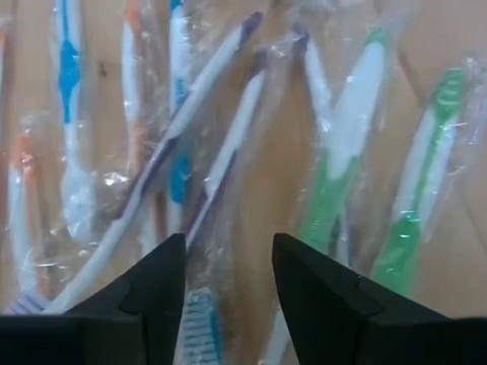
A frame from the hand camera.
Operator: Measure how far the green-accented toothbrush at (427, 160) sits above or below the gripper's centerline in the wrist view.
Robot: Up by 1.9 centimeters.
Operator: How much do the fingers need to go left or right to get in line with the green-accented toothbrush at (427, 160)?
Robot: Right by 8.1 centimeters.
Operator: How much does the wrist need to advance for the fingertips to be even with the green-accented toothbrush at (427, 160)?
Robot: Approx. 3.4 centimeters.
